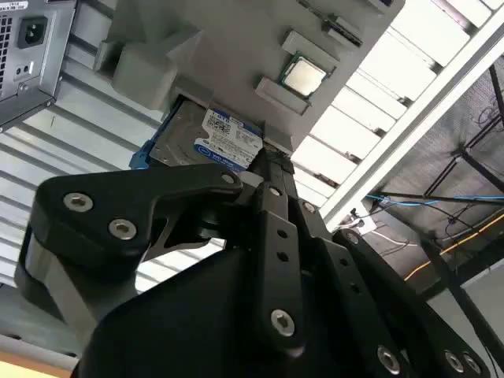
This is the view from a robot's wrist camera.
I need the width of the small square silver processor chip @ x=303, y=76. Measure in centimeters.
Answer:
roughly 3.4cm
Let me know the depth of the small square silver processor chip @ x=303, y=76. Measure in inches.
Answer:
Roughly 11.6in from the viewpoint.
